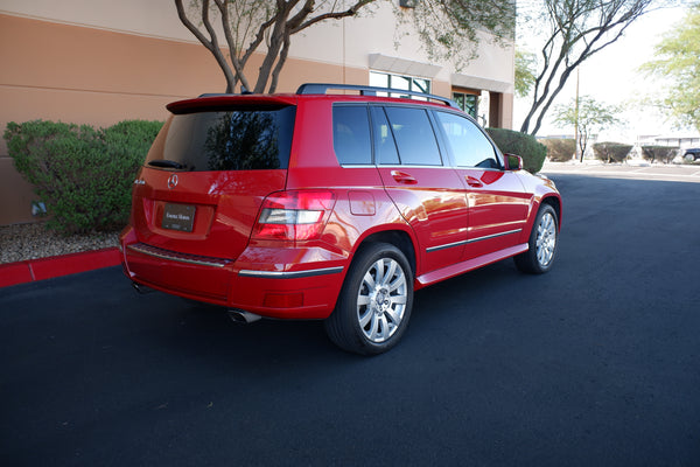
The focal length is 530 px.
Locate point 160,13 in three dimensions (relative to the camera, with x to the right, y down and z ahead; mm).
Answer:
(-3644, -4227, 10141)

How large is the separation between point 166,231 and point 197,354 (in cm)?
89

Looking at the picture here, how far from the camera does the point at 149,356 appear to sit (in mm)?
3656

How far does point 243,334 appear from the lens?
4.04 metres

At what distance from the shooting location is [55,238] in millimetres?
7086

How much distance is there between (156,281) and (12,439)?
1.18 meters

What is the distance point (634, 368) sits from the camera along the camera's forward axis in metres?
3.40

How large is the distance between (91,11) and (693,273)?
9.97m

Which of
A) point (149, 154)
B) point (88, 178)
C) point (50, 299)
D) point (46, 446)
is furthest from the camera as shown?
point (88, 178)

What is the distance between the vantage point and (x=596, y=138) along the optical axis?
40094 mm

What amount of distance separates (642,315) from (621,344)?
82 centimetres

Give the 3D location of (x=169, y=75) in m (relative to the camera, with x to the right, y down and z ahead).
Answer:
(-3.58, -3.14, 10.47)

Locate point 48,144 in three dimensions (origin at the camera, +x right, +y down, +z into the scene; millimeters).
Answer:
(-3566, -1055, 6238)

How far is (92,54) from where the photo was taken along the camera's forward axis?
30.6ft

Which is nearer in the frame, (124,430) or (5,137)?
(124,430)

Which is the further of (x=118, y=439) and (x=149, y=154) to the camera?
(x=149, y=154)

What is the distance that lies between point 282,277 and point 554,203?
4177mm

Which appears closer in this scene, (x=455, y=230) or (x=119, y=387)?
(x=119, y=387)

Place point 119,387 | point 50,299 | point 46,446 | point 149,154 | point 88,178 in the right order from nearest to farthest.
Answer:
point 46,446, point 119,387, point 149,154, point 50,299, point 88,178

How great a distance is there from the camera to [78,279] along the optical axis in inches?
225

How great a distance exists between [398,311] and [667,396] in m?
1.71

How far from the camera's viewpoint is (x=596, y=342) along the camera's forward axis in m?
3.83

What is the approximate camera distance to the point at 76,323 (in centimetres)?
432
